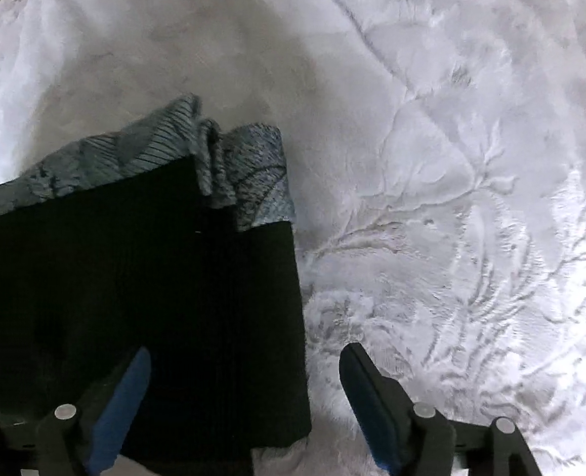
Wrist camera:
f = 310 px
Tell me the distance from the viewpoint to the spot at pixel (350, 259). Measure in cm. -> roughly 15.8cm
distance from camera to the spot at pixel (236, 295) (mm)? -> roughly 129mm
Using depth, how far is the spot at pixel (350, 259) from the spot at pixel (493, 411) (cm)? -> roughly 13.5cm
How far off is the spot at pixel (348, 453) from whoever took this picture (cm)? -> roughly 15.5cm
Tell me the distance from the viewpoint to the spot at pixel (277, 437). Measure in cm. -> roughly 12.5cm
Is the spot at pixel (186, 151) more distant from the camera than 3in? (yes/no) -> yes
